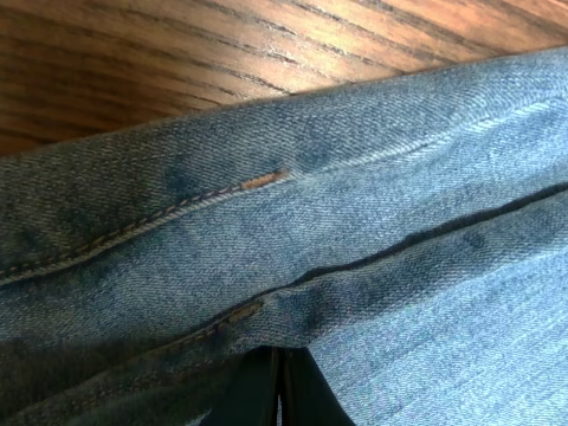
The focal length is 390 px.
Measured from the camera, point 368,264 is 95 millimetres away.
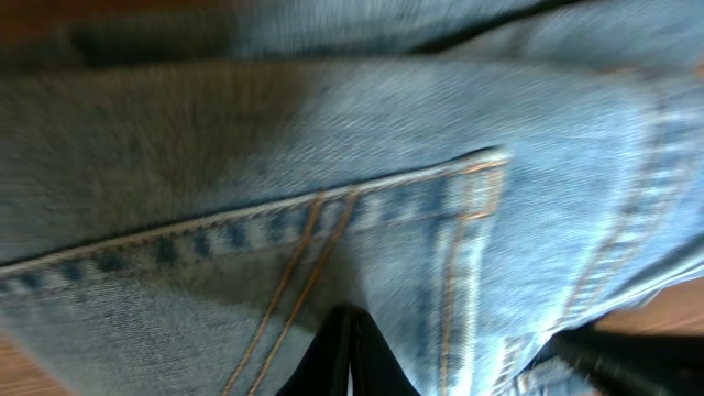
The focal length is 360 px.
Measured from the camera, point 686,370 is 153 millimetres away.
